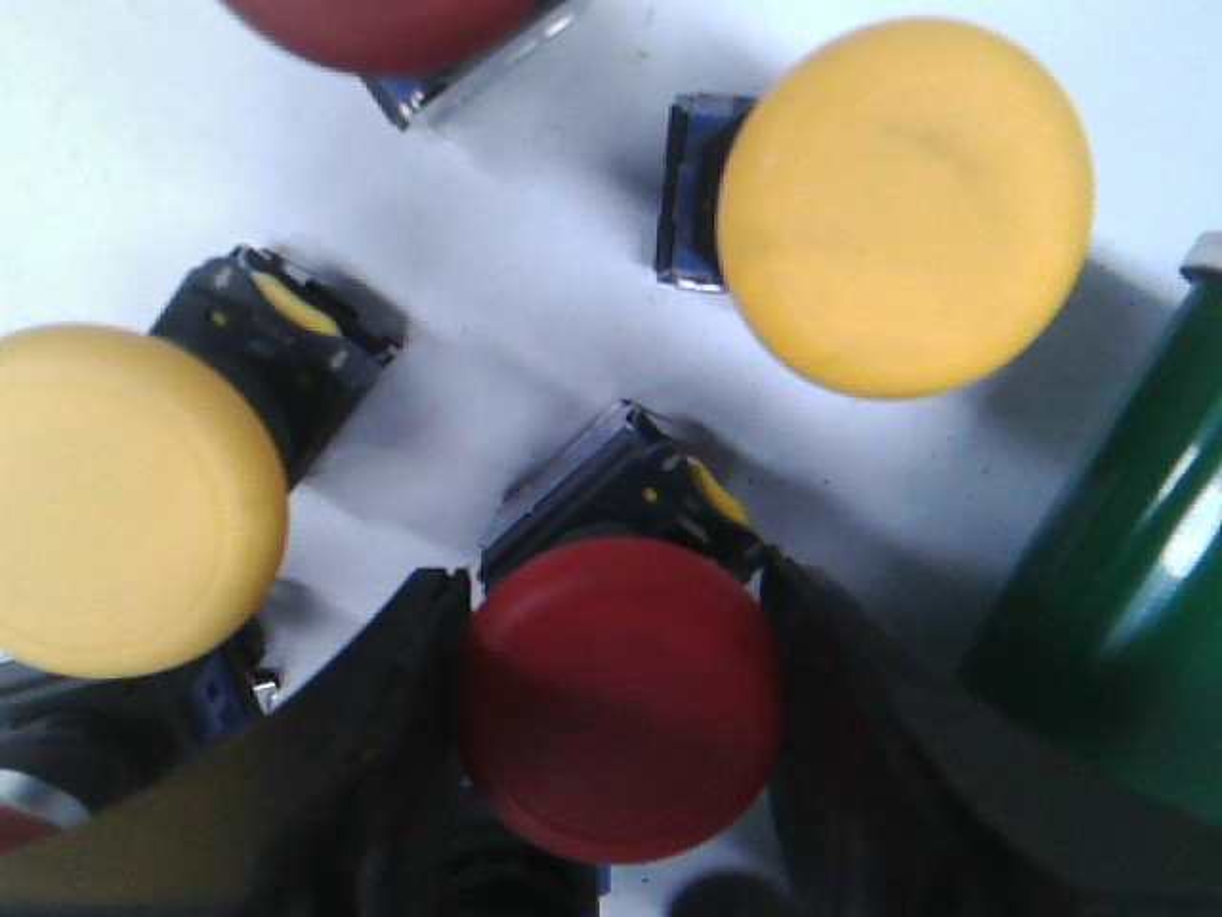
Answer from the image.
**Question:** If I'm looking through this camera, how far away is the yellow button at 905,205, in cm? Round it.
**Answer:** I'd say 9 centimetres.

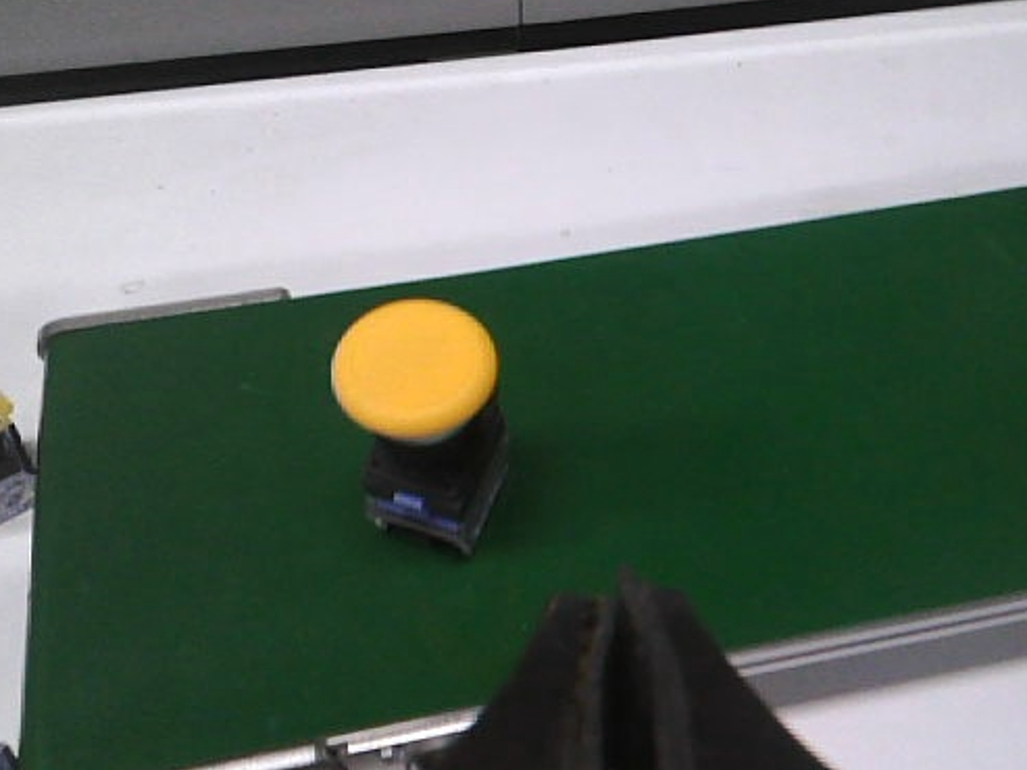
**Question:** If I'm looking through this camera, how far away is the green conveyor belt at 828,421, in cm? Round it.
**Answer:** I'd say 32 centimetres.

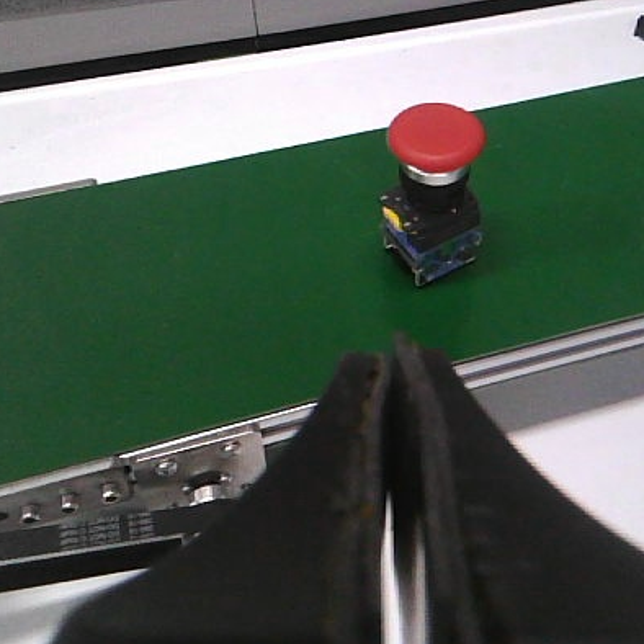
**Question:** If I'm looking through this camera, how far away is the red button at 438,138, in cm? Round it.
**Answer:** I'd say 30 centimetres.

